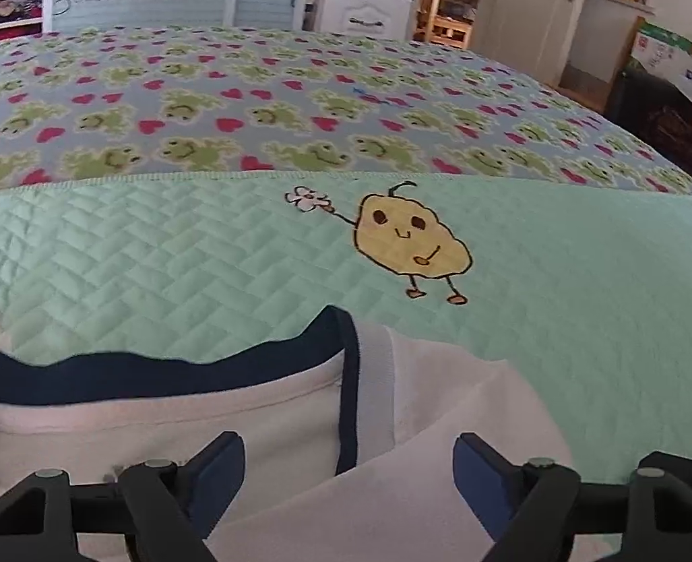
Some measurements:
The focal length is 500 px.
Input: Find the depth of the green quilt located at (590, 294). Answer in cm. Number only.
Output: 29.1
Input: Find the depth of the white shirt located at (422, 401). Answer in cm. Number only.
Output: 19.0
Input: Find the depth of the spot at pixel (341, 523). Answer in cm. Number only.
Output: 14.5
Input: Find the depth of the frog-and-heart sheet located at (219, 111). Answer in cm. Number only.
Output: 46.0
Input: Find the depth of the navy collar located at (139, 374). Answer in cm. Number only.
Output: 17.6
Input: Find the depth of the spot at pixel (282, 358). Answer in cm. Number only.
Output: 20.0
